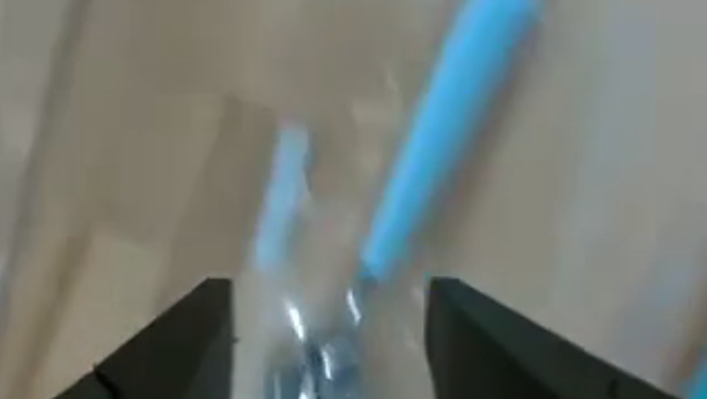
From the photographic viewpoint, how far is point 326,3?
0.196m

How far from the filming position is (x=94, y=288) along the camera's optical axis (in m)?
0.223

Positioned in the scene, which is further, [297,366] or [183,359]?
[297,366]

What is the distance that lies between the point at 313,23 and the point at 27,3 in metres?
0.079

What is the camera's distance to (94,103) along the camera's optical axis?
201 millimetres

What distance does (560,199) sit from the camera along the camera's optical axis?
22.2cm

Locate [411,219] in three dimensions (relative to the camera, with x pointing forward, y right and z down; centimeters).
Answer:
(22.1, 1.7, 0.6)

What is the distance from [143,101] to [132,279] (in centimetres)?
5.8

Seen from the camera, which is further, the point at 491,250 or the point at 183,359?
the point at 491,250

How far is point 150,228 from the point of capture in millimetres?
217

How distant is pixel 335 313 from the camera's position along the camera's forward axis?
232 millimetres

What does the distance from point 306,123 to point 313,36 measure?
0.025m

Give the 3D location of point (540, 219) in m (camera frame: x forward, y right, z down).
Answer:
(0.224, 0.055, 0.006)

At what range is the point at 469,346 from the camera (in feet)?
0.296

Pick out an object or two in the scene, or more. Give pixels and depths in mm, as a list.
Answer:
- blue-handled spoon (409,208): 219 mm

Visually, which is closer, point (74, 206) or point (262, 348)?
point (74, 206)

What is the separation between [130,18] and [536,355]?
0.153 meters

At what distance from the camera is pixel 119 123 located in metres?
0.204
